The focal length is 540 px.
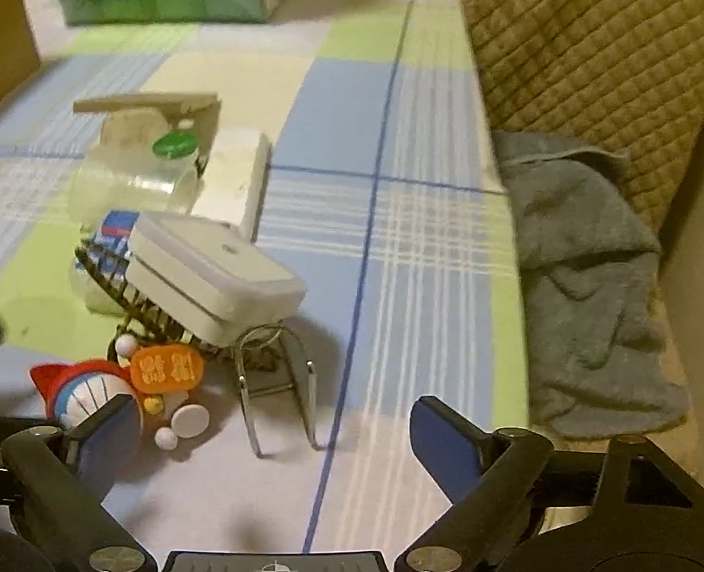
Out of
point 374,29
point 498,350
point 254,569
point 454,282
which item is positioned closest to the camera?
point 254,569

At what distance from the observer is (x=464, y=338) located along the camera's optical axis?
10.88 inches

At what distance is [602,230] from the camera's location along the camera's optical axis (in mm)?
618

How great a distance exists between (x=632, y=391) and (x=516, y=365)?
0.41m

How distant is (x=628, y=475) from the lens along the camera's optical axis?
75 mm

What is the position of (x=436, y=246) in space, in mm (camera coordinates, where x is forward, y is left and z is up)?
(319, -50, 23)

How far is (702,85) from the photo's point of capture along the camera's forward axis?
614 millimetres

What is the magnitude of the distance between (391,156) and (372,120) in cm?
4.7

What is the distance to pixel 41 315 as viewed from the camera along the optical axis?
271 mm

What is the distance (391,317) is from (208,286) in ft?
0.40

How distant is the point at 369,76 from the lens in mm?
451

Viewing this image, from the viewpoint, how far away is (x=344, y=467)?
0.23 m

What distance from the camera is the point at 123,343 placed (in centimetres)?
21.0

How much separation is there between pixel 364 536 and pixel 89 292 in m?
0.19

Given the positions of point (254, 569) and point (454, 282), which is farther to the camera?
point (454, 282)

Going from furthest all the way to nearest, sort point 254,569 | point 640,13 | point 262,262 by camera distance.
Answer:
point 640,13, point 262,262, point 254,569

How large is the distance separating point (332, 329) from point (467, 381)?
0.07m

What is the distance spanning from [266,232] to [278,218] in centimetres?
1.4

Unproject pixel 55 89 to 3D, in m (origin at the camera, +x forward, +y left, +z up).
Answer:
(0.440, 0.281, 0.192)

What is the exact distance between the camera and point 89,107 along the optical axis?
344 millimetres

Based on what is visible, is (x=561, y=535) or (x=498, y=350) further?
(x=498, y=350)

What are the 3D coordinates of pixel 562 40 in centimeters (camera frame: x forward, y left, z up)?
(61.9, -28.5, 31.4)

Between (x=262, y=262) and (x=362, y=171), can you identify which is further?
(x=362, y=171)
